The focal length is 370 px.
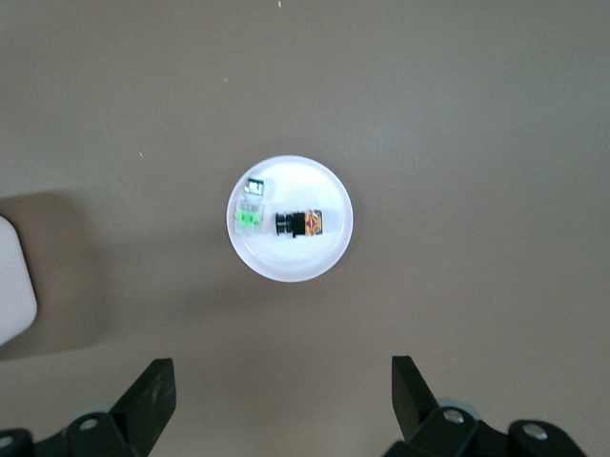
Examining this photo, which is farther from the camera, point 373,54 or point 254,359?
point 254,359

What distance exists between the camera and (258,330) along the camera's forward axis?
58.1 centimetres

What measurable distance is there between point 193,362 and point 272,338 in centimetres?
13.6

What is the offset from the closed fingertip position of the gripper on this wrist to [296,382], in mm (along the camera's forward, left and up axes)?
(427, 6, -185)

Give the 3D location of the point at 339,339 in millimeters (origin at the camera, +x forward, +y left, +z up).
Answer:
(578, -51, -172)

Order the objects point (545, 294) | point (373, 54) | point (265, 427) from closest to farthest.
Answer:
point (373, 54)
point (545, 294)
point (265, 427)

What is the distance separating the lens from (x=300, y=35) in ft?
1.700

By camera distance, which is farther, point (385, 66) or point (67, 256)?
point (67, 256)

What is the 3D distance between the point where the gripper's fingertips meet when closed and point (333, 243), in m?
0.395

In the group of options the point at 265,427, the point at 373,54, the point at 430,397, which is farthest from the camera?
the point at 265,427

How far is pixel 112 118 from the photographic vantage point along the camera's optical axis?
1.785ft

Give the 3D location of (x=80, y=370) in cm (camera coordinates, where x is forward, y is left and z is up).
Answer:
(60.2, 37.4, -23.2)

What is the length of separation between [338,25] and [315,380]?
21.05 inches

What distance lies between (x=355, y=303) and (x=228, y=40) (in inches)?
16.91

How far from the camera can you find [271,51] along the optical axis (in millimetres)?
523

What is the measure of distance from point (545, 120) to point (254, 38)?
1.415ft

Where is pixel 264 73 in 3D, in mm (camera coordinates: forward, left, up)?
(527, 61, 224)

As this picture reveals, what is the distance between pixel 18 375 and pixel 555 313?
0.867 meters

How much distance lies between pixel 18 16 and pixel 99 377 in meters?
0.561

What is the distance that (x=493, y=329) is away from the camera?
0.566 metres

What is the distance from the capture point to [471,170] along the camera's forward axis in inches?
21.05

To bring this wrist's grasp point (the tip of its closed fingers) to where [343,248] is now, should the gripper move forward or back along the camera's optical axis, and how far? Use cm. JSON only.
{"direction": "forward", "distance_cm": 38.1}

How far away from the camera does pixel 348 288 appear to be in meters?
0.566

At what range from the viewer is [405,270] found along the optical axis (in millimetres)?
559

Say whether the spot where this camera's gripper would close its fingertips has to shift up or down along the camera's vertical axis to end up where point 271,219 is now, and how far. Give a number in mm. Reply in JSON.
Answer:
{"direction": "up", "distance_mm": 76}

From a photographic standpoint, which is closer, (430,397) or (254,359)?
(430,397)

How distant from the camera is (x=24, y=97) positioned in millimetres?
545
